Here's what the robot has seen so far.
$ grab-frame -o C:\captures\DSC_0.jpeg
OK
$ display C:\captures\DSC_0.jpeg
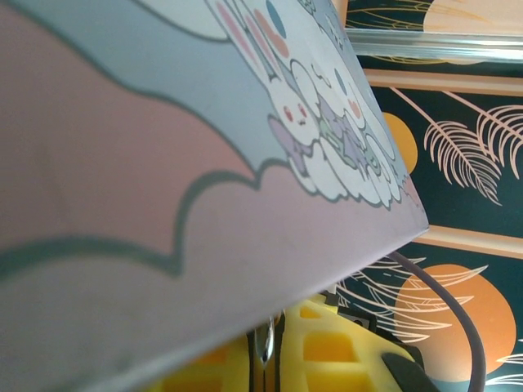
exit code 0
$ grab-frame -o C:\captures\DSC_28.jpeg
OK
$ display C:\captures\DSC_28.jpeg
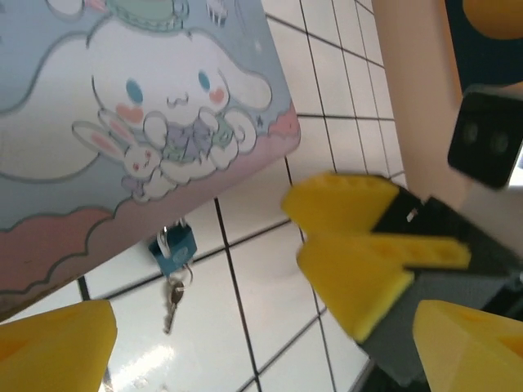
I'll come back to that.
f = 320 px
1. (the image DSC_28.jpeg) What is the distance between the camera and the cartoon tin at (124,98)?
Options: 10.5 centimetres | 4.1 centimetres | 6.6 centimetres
10.5 centimetres
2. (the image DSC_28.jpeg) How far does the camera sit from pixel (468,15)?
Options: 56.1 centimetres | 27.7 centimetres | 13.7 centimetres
56.1 centimetres
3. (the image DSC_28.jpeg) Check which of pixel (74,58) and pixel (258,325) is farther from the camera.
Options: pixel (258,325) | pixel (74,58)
pixel (258,325)
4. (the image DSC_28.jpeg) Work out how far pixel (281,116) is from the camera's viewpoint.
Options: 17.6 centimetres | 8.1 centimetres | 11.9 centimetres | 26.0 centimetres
17.6 centimetres
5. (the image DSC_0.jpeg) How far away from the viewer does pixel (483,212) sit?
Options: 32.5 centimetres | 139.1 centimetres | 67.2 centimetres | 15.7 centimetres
67.2 centimetres
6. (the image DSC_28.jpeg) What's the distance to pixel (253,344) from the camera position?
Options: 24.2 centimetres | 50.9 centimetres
24.2 centimetres
